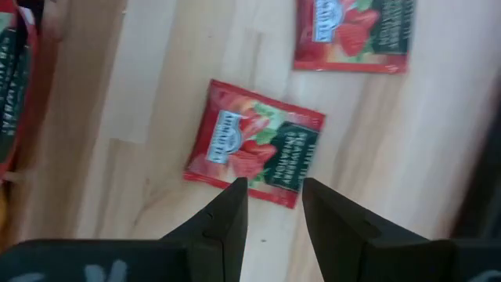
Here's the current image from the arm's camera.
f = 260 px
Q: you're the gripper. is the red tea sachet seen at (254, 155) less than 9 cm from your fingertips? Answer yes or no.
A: yes
